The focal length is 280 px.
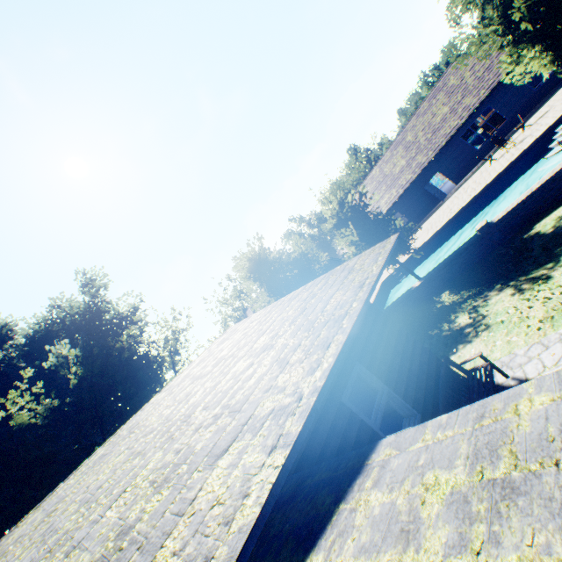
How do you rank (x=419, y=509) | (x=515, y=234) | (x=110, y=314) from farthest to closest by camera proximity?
(x=110, y=314) → (x=515, y=234) → (x=419, y=509)

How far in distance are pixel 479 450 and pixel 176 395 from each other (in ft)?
22.6

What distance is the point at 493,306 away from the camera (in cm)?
788

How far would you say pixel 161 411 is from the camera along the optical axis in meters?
6.57

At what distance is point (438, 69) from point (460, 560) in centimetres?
7294

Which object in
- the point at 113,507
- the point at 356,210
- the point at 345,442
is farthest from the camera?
the point at 356,210

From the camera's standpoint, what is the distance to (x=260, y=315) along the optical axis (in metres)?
9.29

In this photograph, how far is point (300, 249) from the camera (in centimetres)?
1827

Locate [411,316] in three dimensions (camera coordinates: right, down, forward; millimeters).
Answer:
(5826, 1589, 12555)

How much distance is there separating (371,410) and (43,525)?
7977mm

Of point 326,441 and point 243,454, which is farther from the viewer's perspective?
point 326,441

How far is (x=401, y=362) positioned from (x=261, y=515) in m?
5.14

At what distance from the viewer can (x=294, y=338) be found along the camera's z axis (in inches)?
192

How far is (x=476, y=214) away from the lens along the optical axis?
18703mm

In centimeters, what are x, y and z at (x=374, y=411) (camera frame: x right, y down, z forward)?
(291, 406, 874)

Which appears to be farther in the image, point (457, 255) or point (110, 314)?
point (110, 314)

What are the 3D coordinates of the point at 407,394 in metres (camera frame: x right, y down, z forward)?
(2.61, 2.34, 5.78)

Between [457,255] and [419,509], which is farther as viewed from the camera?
[457,255]

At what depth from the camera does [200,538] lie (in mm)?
2131

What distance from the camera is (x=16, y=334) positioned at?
3697 centimetres

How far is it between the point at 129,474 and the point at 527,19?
45.4 ft

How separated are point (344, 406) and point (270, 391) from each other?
1934mm

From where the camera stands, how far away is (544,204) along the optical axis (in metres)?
9.19
